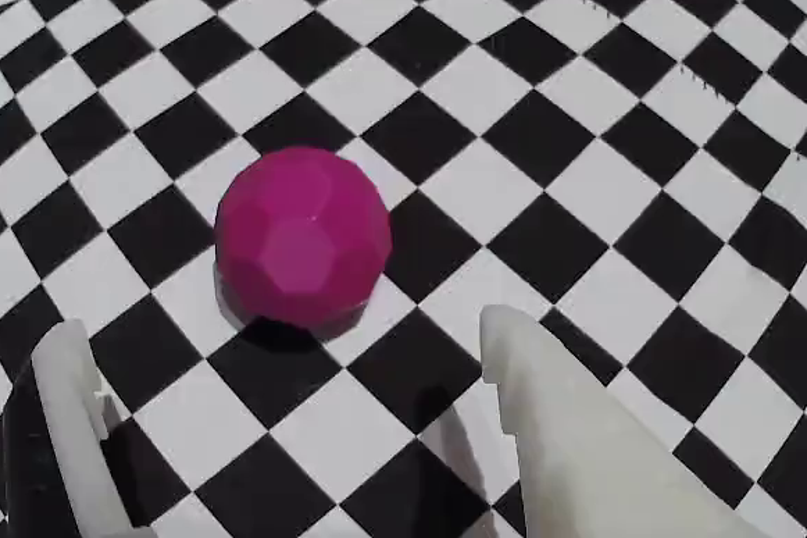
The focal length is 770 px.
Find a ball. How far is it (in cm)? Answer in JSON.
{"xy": [302, 224], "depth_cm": 12.9}
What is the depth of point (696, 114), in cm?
18.4
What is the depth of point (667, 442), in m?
0.139
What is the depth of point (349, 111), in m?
0.182
